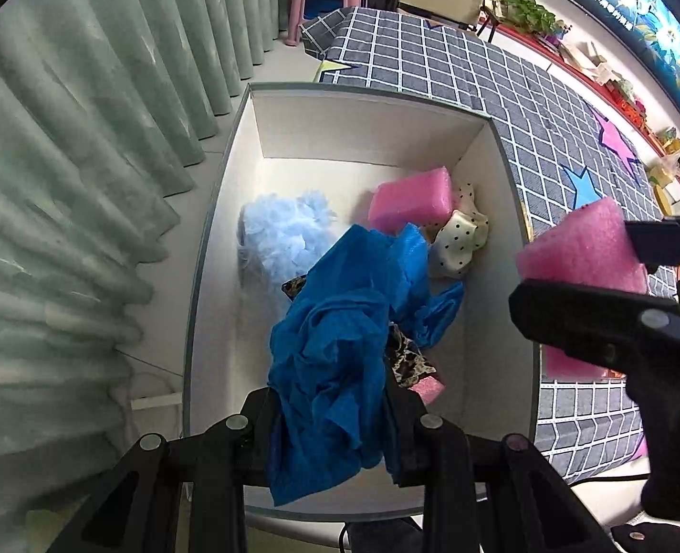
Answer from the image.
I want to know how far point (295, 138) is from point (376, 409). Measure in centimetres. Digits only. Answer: 24.7
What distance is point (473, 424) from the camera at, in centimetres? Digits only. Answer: 20.7
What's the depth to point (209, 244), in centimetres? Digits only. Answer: 15.4
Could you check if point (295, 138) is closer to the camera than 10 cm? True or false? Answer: False.
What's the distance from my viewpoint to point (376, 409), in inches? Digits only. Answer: 3.1
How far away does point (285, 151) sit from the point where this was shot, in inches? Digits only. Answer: 10.6
